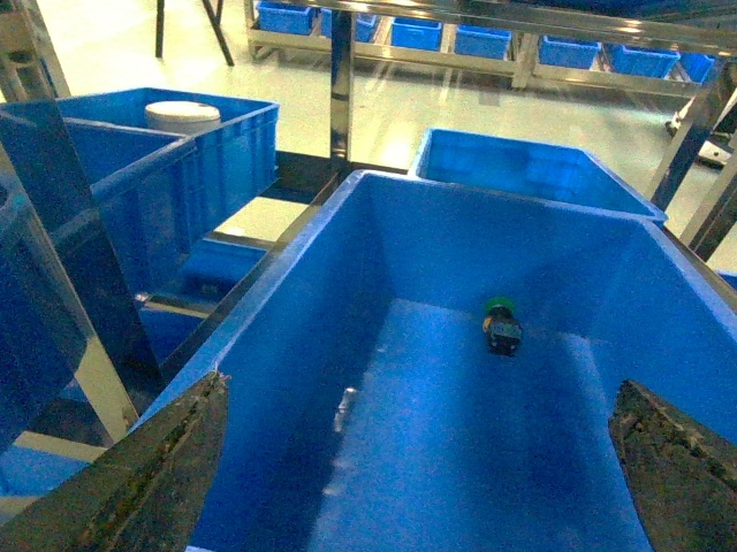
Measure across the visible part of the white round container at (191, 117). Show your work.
Physical size ≈ 13.9 cm
Edge pixels: (146, 117), (219, 117)
Size in pixels = 219 - 146 = 73 px
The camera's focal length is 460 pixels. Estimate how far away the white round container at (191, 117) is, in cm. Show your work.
Depth = focal length × physical size / size in pixels = 460 × 13.9 / 73 = 87.6 cm
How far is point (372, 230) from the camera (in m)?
0.598
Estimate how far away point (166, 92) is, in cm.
102.1
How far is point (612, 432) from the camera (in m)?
0.101
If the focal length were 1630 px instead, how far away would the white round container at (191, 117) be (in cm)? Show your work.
Depth = focal length × physical size / size in pixels = 1630 × 13.9 / 73 = 310.4 cm
